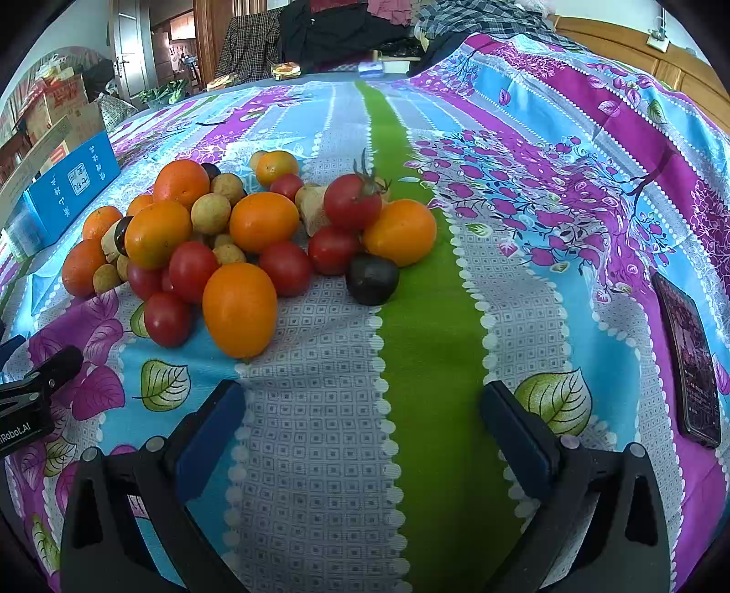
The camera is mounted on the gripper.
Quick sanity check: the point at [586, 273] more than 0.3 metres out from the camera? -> No.
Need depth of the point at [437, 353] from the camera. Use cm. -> I'd say 11.2 centimetres.
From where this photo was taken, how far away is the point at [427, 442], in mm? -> Maybe 90 millimetres.
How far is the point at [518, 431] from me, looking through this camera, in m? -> 0.070 metres, roughly.
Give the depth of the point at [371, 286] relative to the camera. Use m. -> It's roughly 0.127 metres from the lens.
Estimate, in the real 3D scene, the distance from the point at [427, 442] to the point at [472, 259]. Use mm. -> Best guess: 106 millimetres.
